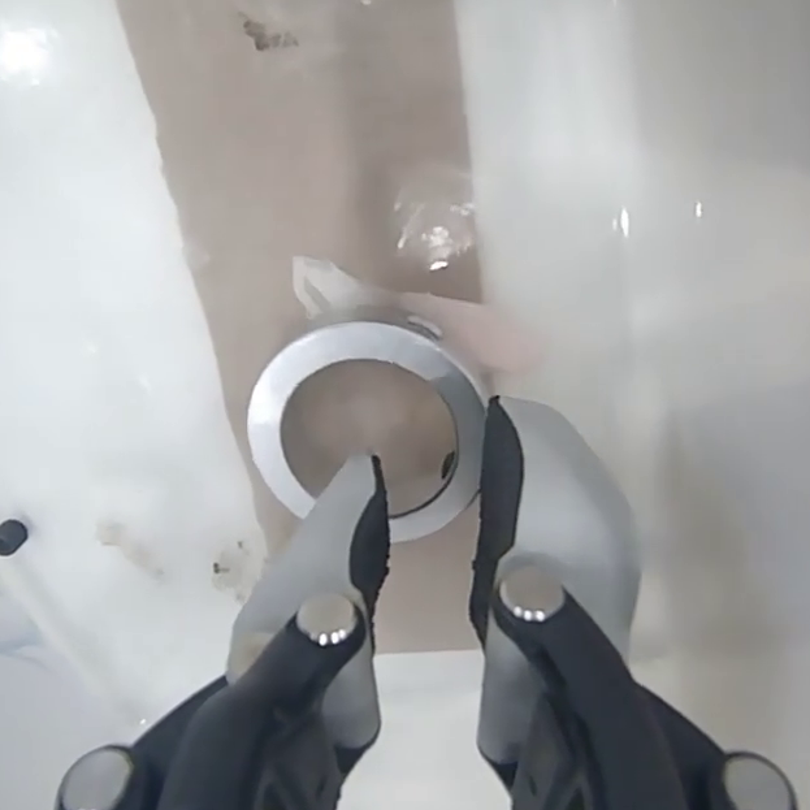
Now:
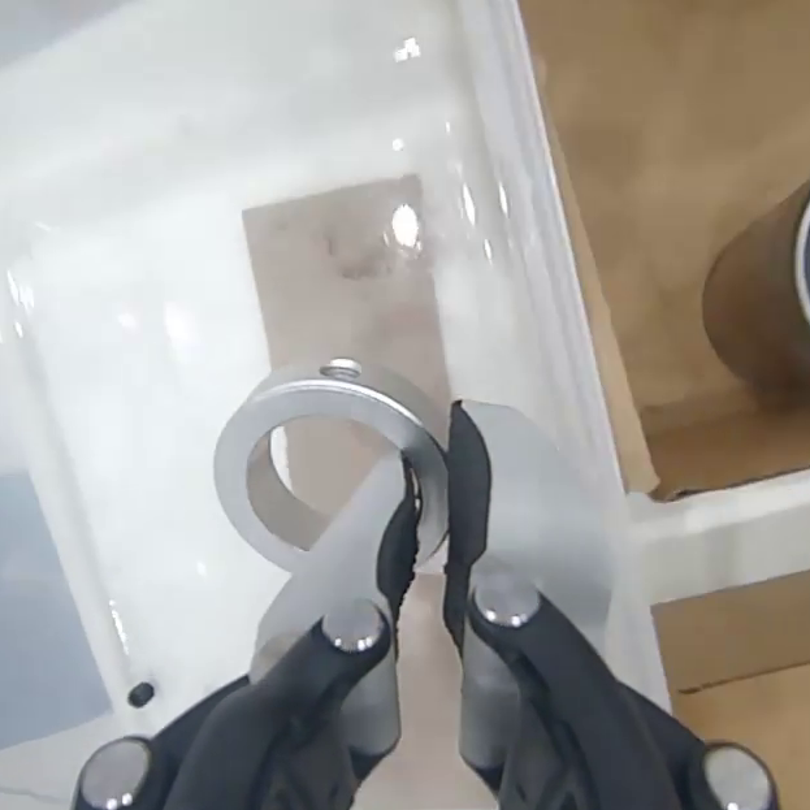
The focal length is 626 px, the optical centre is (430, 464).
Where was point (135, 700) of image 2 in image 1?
[1, 543]
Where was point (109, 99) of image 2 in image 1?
out of view
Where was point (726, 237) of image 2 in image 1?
out of view
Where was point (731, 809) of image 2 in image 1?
on the gripper
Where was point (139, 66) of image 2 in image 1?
out of view
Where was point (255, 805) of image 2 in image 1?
on the gripper
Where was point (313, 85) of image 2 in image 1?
out of view
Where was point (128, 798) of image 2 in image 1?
on the gripper
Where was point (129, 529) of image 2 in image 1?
out of view
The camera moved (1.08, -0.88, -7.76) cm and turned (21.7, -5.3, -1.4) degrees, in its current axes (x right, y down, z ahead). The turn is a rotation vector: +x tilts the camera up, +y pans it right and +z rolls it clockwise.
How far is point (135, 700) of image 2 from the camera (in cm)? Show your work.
Match in image 1: (1, 543)
Lens distortion: too large to triangulate
Estimated depth ≈ 22.8 cm
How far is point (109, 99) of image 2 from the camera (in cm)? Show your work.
Match in image 1: out of view, so can't triangulate
Estimated depth ≈ 19.8 cm
